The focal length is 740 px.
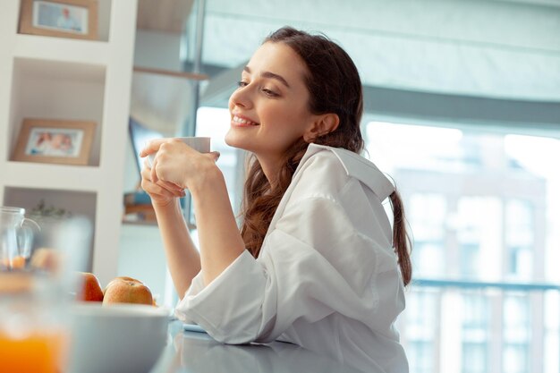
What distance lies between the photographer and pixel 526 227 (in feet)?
20.2

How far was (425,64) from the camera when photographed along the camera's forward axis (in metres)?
4.58

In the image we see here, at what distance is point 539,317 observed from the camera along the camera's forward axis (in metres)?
5.91

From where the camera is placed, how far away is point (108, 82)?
2.74 metres

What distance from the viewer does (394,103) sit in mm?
4547

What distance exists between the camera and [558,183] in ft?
18.3

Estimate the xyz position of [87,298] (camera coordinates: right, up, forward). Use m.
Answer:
(-0.27, -0.16, 1.04)

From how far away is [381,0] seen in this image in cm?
453

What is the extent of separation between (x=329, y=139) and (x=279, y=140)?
11 cm

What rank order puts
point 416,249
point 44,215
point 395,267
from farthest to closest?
point 416,249
point 44,215
point 395,267

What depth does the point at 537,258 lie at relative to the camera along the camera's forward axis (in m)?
5.98

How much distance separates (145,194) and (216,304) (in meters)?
1.94

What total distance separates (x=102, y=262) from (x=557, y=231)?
4.04 m

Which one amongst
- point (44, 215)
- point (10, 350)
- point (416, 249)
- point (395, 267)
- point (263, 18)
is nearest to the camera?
point (10, 350)

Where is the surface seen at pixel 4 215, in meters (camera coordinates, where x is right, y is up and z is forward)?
(-0.39, -0.04, 1.06)

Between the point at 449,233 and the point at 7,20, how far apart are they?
4274mm

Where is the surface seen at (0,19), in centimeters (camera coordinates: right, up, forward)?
(-103, 61, 272)

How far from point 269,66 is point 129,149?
80.1 inches

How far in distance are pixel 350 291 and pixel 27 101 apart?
2.17 m

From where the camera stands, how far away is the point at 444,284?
5.48m

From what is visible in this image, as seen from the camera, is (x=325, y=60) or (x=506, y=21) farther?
(x=506, y=21)

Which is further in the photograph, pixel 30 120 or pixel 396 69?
pixel 396 69

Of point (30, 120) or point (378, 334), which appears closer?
point (378, 334)
